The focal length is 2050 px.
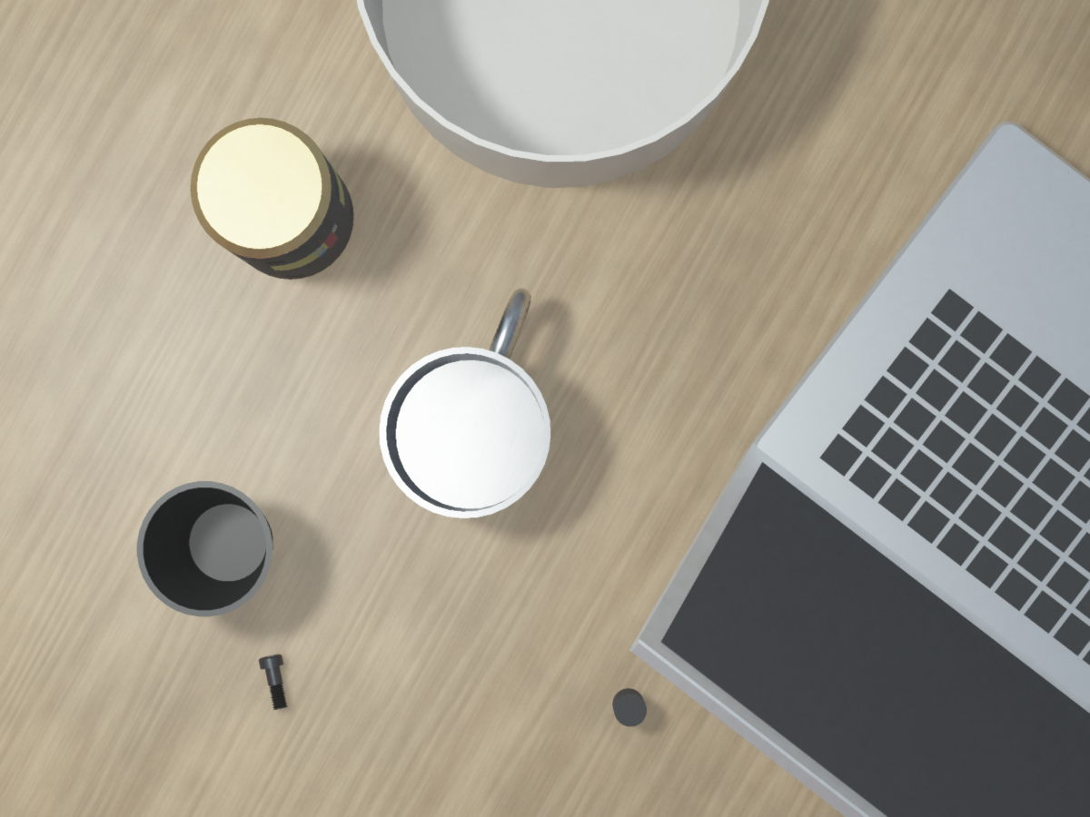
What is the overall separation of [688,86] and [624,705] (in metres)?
0.324

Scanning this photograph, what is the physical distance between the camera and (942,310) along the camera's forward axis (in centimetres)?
106.3

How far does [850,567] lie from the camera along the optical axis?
1026 mm

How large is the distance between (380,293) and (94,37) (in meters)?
0.202

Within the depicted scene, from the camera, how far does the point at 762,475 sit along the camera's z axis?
104.4cm

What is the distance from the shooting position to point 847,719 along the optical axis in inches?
36.73

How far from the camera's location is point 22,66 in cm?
107.9

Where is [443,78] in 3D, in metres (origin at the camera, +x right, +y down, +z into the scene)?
(-0.053, -0.173, 1.075)

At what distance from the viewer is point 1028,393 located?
3.487 ft

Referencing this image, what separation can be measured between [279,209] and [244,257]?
0.030 meters

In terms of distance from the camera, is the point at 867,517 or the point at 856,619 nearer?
the point at 856,619

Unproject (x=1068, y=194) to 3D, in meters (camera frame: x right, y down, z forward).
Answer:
(0.272, -0.111, 1.065)

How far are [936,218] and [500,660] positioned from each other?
0.324 metres

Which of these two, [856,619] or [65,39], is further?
[65,39]

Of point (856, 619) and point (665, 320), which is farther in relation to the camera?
point (665, 320)

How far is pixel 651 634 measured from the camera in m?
0.900

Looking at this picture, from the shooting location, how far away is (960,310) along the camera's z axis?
1.063 meters
